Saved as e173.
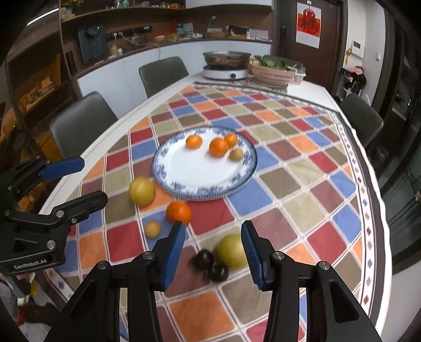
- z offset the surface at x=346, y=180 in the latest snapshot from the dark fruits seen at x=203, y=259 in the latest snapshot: 0.097 meters
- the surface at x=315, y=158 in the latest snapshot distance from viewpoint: 0.335 meters
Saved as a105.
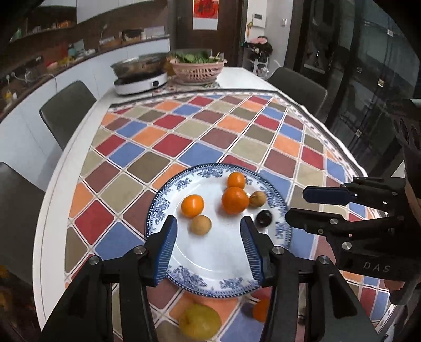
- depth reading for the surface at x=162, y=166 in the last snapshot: 0.305 meters
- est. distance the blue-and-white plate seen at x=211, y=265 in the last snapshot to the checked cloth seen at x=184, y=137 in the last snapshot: 0.279 meters
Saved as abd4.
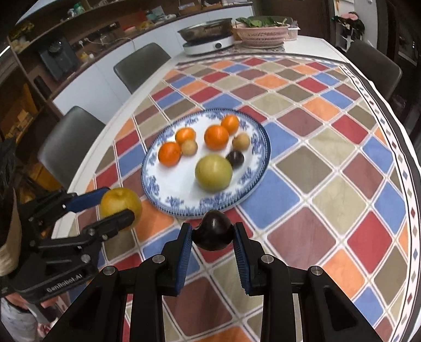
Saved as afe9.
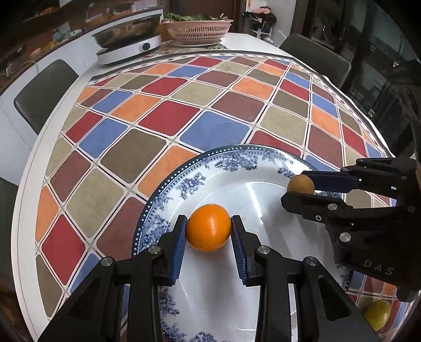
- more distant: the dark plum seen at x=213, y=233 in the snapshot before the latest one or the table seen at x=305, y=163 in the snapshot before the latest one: the table
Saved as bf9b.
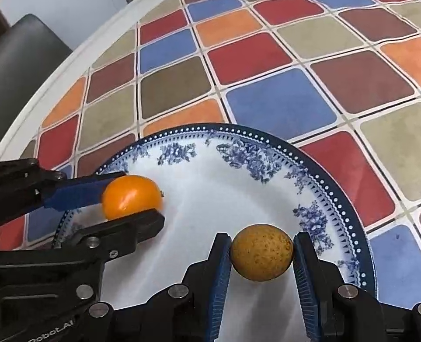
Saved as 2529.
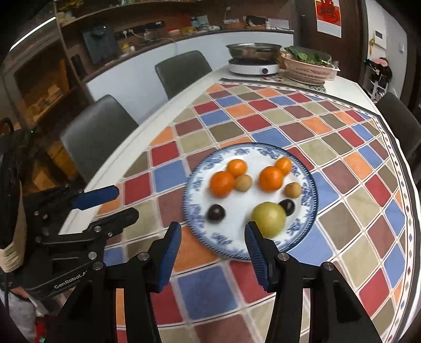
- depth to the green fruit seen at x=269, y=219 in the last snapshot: 0.184 meters
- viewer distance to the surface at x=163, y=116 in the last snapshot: 0.478 meters
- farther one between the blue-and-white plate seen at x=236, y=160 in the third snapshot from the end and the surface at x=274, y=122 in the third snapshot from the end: the surface at x=274, y=122 in the third snapshot from the end
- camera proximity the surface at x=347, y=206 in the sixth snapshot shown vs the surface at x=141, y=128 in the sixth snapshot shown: the surface at x=347, y=206 in the sixth snapshot shown
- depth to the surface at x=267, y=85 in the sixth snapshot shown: 0.518 meters
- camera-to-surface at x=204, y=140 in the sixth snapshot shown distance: 0.360 meters
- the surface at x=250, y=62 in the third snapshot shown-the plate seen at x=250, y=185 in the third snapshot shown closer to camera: the plate seen at x=250, y=185 in the third snapshot shown
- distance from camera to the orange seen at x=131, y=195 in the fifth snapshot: 0.151 meters
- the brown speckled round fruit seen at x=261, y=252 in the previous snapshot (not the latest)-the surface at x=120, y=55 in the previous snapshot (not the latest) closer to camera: the brown speckled round fruit seen at x=261, y=252 in the previous snapshot (not the latest)
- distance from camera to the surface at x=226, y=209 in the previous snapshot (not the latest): 0.160 meters
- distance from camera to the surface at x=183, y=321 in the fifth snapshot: 0.069 meters
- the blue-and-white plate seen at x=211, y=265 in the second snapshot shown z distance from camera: 0.190 meters
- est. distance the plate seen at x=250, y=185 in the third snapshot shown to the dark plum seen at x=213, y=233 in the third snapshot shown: 0.121 meters
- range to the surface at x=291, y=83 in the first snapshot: 0.734 meters
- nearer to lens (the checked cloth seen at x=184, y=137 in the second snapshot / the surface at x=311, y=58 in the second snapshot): the checked cloth seen at x=184, y=137 in the second snapshot
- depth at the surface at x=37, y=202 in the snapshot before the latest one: 0.150 meters
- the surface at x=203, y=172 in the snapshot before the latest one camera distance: 0.176 meters
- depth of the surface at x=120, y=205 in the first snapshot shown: 0.274 meters
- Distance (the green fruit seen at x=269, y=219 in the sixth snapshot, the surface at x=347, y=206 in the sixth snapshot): 0.164 meters
